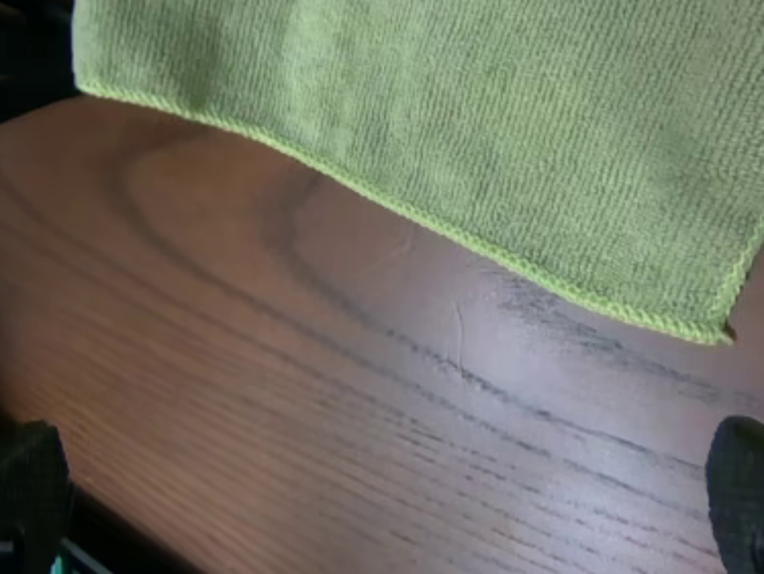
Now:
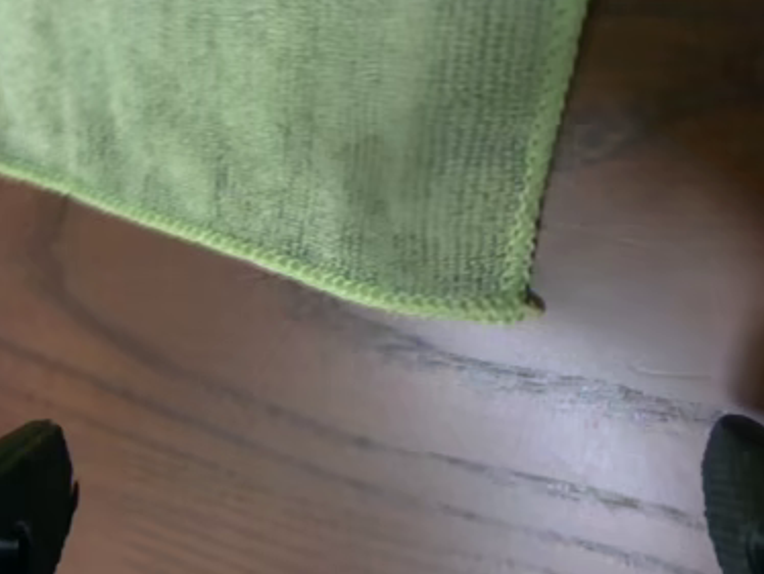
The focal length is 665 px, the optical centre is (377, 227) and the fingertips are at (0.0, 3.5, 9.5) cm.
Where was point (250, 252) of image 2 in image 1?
[494, 252]
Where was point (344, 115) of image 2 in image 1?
[607, 165]
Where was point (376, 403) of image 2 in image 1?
[567, 386]
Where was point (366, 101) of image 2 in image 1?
[630, 159]
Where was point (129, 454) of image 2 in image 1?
[318, 391]
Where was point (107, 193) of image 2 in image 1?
[368, 181]
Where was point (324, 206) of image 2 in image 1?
[568, 229]
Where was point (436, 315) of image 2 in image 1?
[650, 327]
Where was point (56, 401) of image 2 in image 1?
[254, 336]
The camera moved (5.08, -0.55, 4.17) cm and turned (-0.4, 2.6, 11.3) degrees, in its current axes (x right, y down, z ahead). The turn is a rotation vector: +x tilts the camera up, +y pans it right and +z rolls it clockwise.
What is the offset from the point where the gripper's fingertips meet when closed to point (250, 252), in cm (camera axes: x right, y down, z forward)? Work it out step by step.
Same point in image 1: (494, 252)
Lens distortion: small
With the camera's turn undone = (494, 252) rotated by (0.4, -2.6, -11.3) degrees = (465, 227)
Shift in x = 465 - 250 = 215 px
Pixels from centre = 465 - 377 = 88 px
Depth = (focal length * move right - pixels from centre * move ahead) / shift = (665 * 5.08 - 88 * 4.17) / 215 = (3378.2 - 366.96) / 215 = 3011.24 / 215 = 14.0 cm
Right of the camera = (x - centre x) * depth / focal length = (250 - 377) * 14.0 / 665 = -2.7 cm
Down from the camera = (y - centre y) * depth / focal length = (252 - 227) * 14.0 / 665 = 0.5 cm
Offset = (right, down, depth) - fingertips = (-2.7, 0.5, 14.0) - (0.0, 3.5, 9.5) = (-2.7, -3.0, 4.5) cm
Would closing now pinch that exact spot? no
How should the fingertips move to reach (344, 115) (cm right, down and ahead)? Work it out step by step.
Same point in image 1: (607, 165)
Lens distortion: small
With the camera's turn undone = (607, 165) rotated by (0.4, -2.6, -11.3) degrees = (557, 121)
Shift in x = 557 - 344 = 213 px
Pixels from centre = 557 - 377 = 180 px
Depth = (focal length * move right - pixels from centre * move ahead) / shift = (665 * 5.08 - 180 * 4.17) / 213 = (3378.2 - 750.6) / 213 = 2627.6 / 213 = 12.3 cm
Right of the camera = (x - centre x) * depth / focal length = (344 - 377) * 12.3 / 665 = -0.6 cm
Down from the camera = (y - centre y) * depth / focal length = (115 - 227) * 12.3 / 665 = -2.1 cm
Offset = (right, down, depth) - fingertips = (-0.6, -2.1, 12.3) - (0.0, 3.5, 9.5) = (-0.6, -5.6, 2.8) cm
Would closing now pinch that exact spot? no
